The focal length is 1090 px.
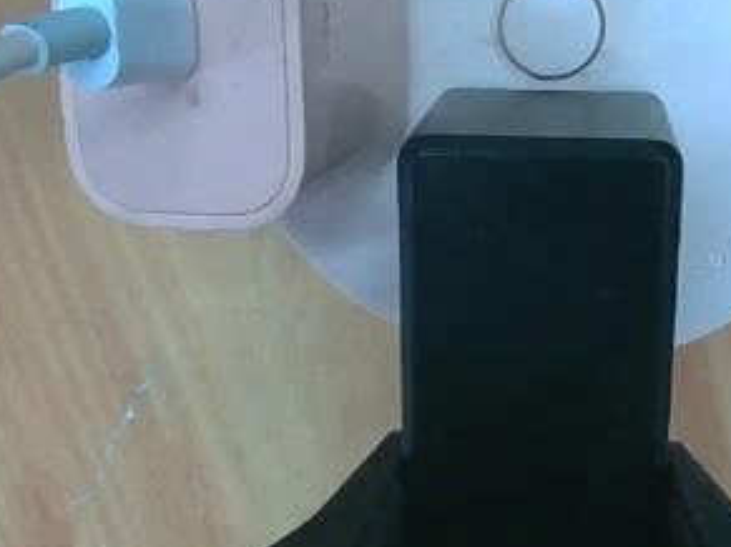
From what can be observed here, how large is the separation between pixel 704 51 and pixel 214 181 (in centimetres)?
7.3

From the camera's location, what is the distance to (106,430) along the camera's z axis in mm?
227

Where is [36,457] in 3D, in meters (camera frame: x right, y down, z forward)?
(-0.066, 0.038, 0.234)

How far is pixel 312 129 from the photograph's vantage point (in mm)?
121

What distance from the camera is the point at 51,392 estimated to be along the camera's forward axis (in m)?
0.230

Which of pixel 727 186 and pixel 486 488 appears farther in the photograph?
pixel 727 186

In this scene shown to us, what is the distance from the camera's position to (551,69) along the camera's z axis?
0.155 meters

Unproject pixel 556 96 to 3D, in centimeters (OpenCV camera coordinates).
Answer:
(2.5, -2.3, 14.2)

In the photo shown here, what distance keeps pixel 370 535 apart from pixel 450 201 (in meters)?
0.035

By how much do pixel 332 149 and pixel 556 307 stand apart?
33 mm

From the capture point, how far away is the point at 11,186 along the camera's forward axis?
223 millimetres

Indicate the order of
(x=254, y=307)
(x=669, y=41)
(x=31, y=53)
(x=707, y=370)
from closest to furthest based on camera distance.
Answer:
(x=31, y=53) → (x=669, y=41) → (x=707, y=370) → (x=254, y=307)

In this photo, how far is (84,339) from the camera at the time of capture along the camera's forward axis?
0.225 metres

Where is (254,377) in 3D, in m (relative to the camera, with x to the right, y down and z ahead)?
(-0.020, 0.020, 0.214)

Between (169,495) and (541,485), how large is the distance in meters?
0.124

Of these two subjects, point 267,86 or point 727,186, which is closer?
point 267,86

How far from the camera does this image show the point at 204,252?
0.212m

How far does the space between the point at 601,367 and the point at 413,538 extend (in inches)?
1.12

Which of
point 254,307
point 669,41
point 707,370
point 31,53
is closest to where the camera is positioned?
point 31,53

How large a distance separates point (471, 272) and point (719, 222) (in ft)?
0.196

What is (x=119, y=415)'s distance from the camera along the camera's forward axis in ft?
0.740

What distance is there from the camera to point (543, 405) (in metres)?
0.117

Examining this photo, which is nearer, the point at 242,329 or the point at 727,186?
the point at 727,186
